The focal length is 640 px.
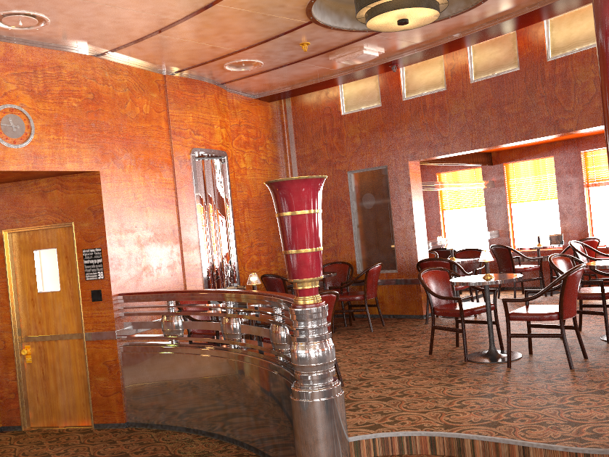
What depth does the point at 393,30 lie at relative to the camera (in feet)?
19.3

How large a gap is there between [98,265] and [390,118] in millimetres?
4279

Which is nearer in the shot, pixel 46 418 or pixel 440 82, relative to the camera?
pixel 46 418

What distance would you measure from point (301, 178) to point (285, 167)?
5.75 meters

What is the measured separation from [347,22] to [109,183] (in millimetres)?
2776

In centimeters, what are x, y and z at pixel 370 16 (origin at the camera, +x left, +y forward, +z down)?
(-56, 546, -180)

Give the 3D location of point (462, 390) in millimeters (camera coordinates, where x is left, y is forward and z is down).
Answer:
(-1177, 4797, 1212)

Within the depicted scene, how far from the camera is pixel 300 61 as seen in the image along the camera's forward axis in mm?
7255

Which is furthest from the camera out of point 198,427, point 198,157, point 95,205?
point 198,157

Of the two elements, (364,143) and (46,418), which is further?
(364,143)

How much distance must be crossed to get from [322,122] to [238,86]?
4.85ft

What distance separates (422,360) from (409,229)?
2770mm

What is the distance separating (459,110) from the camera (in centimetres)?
776

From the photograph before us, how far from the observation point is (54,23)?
17.5 feet

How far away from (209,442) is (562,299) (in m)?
3.13

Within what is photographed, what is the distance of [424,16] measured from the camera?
553 cm

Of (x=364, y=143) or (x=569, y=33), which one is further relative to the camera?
(x=364, y=143)

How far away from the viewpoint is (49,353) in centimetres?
638

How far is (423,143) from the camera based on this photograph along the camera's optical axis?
8.17 m

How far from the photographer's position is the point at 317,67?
7618mm

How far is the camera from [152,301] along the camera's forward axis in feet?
19.7

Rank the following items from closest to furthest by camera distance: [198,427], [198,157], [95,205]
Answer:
[198,427] < [95,205] < [198,157]

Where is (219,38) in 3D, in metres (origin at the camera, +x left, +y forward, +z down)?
(0.81, 6.14, -1.81)
